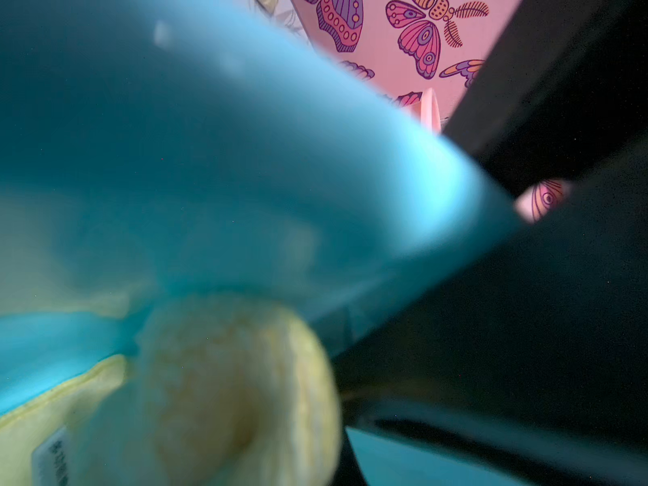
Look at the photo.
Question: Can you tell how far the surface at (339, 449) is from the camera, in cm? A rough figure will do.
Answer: 7 cm

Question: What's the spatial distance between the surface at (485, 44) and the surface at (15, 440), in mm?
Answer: 735 mm

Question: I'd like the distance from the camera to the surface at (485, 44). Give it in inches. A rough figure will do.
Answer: 21 in

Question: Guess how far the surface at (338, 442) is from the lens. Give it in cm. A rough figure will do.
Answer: 7 cm

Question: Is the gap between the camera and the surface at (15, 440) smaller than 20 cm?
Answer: Yes

